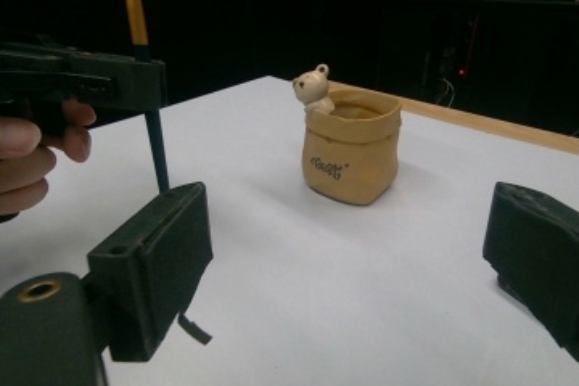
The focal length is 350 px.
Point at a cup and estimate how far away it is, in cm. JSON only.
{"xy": [349, 148], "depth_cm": 26.6}
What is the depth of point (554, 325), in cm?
7.3
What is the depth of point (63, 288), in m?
0.061
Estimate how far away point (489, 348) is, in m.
0.183
